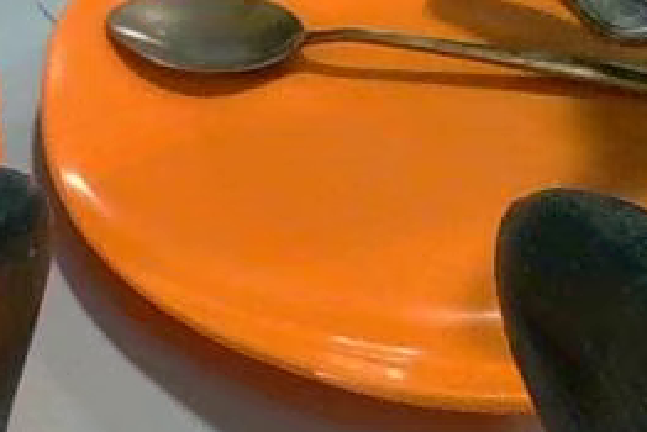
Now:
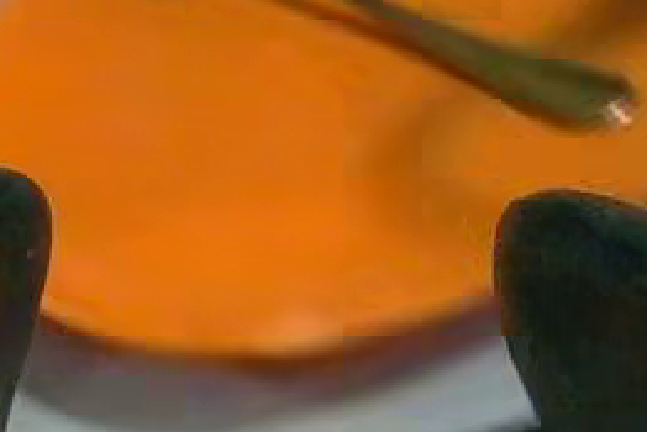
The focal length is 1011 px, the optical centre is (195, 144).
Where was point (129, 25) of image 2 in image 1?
[223, 132]
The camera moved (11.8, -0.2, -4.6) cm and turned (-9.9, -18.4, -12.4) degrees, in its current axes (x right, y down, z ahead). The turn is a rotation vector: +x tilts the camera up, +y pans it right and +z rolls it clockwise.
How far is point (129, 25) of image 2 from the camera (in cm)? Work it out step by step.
Match in image 1: (223, 132)
Lens distortion: small
Corrected for the turn = (223, 132) rotated by (9.9, 18.4, 12.4) degrees = (587, -7)
Disparity in x = 587 - 129 = 458 px
Pixels from centre = 587 - 195 = 392 px
Depth = (focal length * move right - pixels from centre * move ahead) / disparity = (1011 * 11.8 - 392 * (-4.6)) / 458 = (11929.8 - (-1803.2)) / 458 = 13733 / 458 = 30.0 cm
